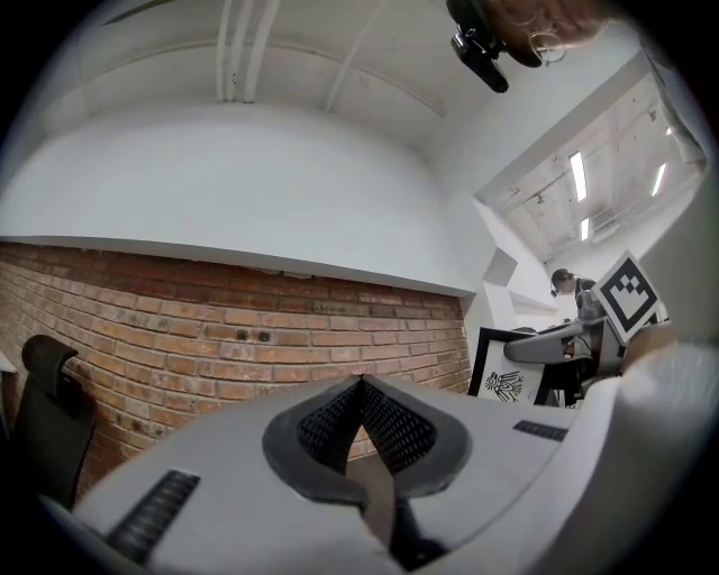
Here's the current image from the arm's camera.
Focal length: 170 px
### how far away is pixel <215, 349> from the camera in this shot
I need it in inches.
The camera is 16.5 inches from pixel <215, 349>.

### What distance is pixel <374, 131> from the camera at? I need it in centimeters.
The camera is 132.3 centimeters from pixel <374, 131>.

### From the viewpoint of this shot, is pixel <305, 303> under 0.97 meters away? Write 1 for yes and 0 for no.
1

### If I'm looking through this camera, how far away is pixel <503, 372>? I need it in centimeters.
About 17.7 centimeters.

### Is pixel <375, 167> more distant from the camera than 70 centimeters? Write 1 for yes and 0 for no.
1

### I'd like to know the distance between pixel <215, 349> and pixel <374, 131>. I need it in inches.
~80.7 inches

